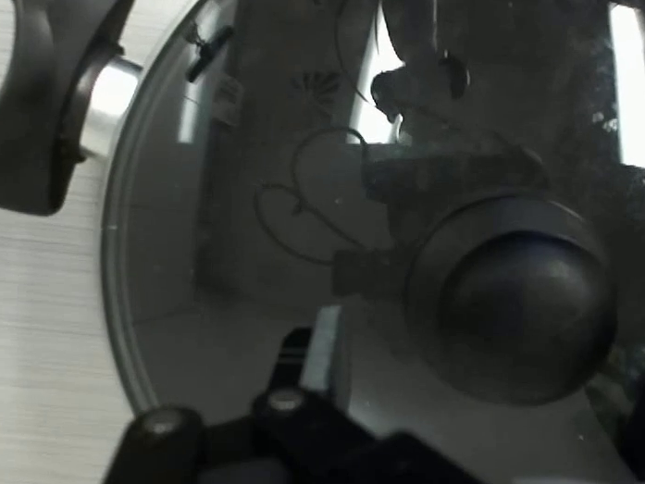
**Question:** Given the point at x=138, y=80 and the black knob at x=526, y=319, return the one farther from the camera.
**Answer:** The point at x=138, y=80

**Question:** Given the point at x=265, y=427 and the point at x=56, y=399, return the one farther from the camera.
**Answer:** The point at x=56, y=399

**Question:** Given the point at x=519, y=315 and the point at x=161, y=181, return the one farther from the camera.
**Answer:** The point at x=161, y=181

**Question:** Given the point at x=173, y=195 and the point at x=493, y=226, return the one farther from the camera.
**Answer:** The point at x=173, y=195

